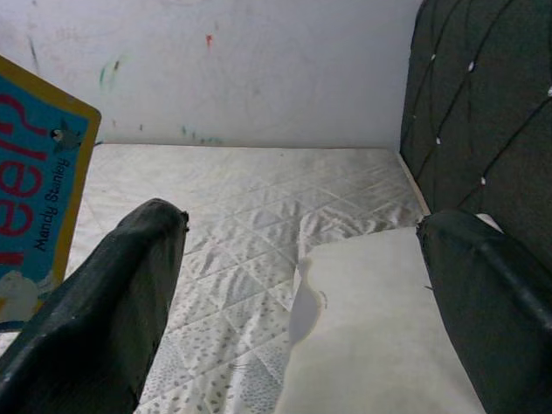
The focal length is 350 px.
Along the camera's viewing axis, the spot at pixel <383, 183> is 108 cm out.
The 3D distance between the spot at pixel <79, 159> and the spot at pixel <383, 183> comes to 93 cm.
Looking at the spot at pixel <169, 220> and the spot at pixel <246, 331>, the one further back is the spot at pixel <246, 331>.
The range from the camera to the spot at pixel <79, 159> is 28 cm.
In the real scene, the spot at pixel <470, 294> and the spot at pixel <169, 220> are separated by 7 cm, point to point.
